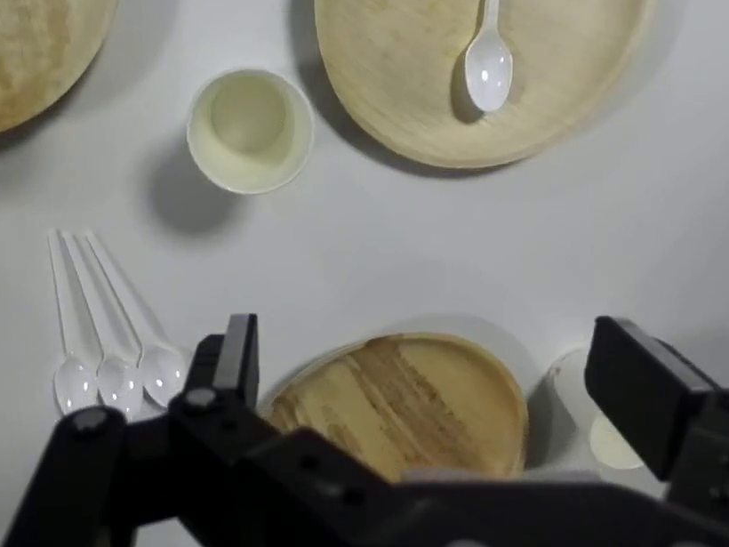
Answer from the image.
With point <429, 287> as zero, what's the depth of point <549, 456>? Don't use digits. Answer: four inches
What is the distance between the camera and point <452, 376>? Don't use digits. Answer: twenty-two inches
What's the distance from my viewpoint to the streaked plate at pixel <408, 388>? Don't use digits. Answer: twenty-two inches
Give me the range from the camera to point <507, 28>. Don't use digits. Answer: eighteen inches
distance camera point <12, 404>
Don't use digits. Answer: nineteen inches
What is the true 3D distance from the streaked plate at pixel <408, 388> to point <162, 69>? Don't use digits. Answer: thirteen inches
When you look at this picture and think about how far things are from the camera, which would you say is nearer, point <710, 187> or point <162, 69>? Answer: point <162, 69>
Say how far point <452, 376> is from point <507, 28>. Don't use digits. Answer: eleven inches
